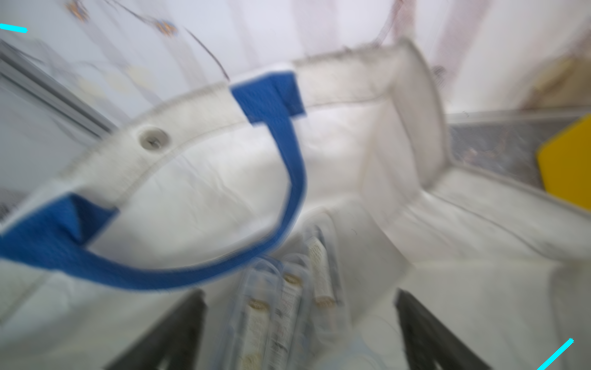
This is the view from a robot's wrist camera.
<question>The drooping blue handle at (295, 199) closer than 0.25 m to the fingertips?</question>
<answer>yes</answer>
